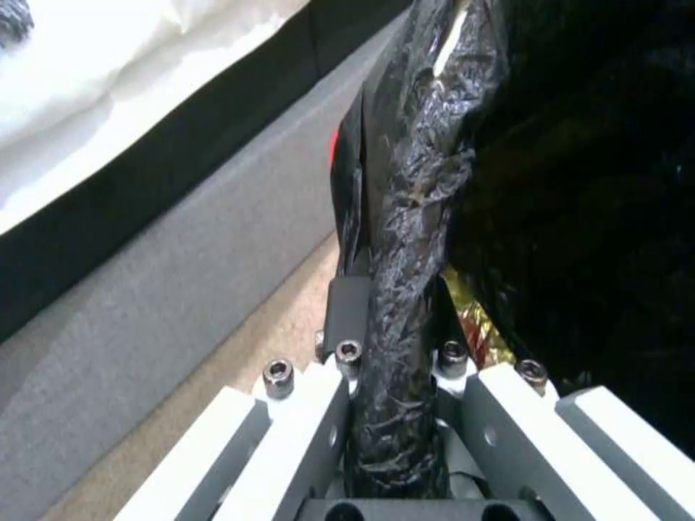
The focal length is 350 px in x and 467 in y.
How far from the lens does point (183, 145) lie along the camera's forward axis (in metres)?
0.373

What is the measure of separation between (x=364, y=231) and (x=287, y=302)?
1.390ft

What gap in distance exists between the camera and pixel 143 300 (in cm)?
39.2

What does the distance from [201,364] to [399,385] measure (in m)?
0.460

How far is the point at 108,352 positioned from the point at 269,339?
0.192 meters

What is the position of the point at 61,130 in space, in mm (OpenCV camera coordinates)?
(-200, -69, 242)

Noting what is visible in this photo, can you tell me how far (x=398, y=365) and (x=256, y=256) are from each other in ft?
1.432

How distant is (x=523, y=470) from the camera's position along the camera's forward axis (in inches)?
2.82

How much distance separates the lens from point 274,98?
1.543 ft

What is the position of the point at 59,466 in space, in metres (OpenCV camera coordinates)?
(-0.319, 0.167, 0.382)

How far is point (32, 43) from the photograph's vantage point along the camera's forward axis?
0.698ft

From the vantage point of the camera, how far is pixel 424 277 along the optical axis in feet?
0.298

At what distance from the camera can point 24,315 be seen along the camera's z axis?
0.308 m

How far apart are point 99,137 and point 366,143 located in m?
0.244

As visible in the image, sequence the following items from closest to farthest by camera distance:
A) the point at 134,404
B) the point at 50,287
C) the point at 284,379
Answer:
the point at 284,379 < the point at 50,287 < the point at 134,404

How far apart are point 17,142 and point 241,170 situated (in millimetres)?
234

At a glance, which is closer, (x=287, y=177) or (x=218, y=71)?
(x=218, y=71)

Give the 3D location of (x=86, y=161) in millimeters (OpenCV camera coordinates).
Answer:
(-198, -57, 262)

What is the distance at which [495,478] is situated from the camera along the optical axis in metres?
0.082

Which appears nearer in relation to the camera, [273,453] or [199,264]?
[273,453]

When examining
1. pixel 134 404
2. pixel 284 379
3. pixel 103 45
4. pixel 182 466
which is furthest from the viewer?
pixel 134 404

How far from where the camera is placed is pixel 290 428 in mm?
77

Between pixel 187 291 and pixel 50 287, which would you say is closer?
pixel 50 287
